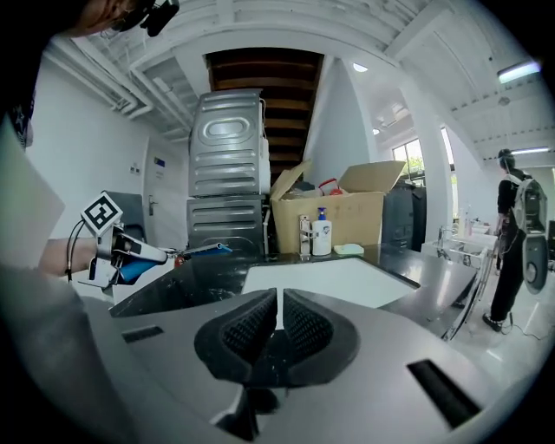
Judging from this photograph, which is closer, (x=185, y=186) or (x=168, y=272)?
(x=168, y=272)

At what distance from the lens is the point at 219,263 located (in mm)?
489

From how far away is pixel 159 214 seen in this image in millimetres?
1987

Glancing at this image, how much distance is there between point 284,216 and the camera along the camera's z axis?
0.60 meters

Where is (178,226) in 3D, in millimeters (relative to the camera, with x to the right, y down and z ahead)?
(-2291, 95, 2590)

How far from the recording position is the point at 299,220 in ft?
1.93

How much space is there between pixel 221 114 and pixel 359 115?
1.13 m

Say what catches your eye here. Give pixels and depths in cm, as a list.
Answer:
- white sink basin [320,277]: 37.0 cm

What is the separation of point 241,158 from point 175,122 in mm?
2453

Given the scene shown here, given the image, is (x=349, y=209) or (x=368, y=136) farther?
(x=368, y=136)

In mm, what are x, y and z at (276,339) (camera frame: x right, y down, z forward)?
(-3, 177, 159)

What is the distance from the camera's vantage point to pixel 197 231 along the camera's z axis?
818mm

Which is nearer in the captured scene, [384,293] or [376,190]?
[384,293]

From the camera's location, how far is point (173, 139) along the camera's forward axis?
2040 mm

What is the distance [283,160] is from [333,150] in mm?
1060

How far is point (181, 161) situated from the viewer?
2.63 m

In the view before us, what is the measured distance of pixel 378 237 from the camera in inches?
25.08

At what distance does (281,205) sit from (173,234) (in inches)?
115.36
